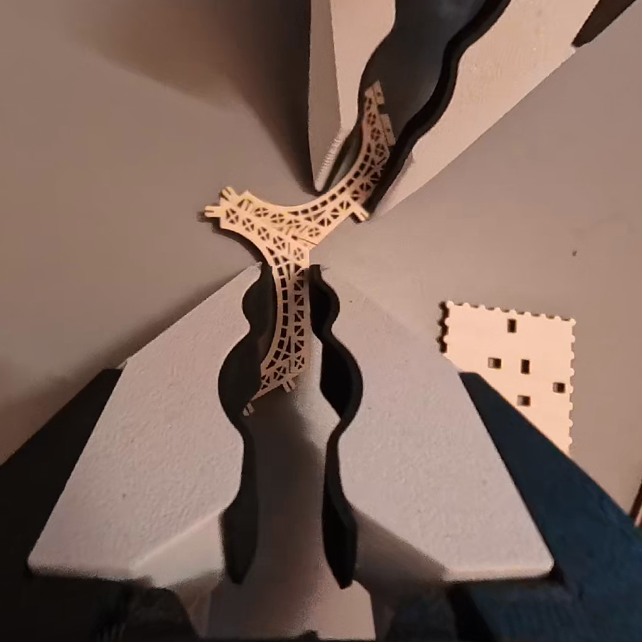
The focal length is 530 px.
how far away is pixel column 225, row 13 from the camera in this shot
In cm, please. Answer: 16 cm
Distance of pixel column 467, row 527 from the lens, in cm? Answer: 7 cm
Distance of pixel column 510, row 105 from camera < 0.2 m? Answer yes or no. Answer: Yes
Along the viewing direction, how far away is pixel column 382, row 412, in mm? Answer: 87 mm
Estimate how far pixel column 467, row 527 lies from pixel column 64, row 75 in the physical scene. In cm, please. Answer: 16 cm
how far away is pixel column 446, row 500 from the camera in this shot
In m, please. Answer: 0.07 m
